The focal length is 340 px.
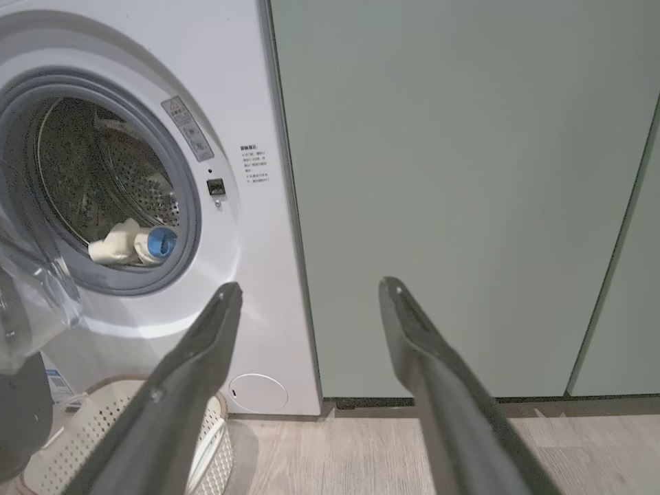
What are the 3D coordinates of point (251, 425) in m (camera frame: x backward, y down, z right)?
(-0.672, 0.362, -0.159)

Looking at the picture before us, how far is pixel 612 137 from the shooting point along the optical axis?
403 millimetres

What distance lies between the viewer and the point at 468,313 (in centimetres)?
52.4

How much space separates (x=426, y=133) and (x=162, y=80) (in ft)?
1.071

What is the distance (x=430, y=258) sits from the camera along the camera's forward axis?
1.575 ft

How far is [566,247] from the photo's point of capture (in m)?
0.469

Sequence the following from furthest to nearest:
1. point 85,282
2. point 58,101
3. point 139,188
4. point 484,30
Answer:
point 139,188 > point 85,282 > point 58,101 > point 484,30

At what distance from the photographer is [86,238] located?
608 mm

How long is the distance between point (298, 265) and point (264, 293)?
0.244 feet

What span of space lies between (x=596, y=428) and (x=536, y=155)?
0.561 metres

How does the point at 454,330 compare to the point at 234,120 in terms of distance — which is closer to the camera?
the point at 234,120

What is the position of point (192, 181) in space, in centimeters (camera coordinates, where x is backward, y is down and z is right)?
(-45.9, -9.1, -19.2)

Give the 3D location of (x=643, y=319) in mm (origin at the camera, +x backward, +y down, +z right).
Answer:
(-522, 110, 480)

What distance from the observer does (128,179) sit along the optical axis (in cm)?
77.8

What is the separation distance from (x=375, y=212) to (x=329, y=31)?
0.215 metres

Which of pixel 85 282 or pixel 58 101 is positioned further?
pixel 85 282

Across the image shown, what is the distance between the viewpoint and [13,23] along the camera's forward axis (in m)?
0.360

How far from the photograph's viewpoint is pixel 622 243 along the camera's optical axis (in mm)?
465

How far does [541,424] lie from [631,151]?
0.518 meters

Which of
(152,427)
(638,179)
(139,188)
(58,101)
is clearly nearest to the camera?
(152,427)

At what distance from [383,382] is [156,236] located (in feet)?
1.608

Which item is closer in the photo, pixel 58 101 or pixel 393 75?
pixel 393 75

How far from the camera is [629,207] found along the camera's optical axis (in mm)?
443
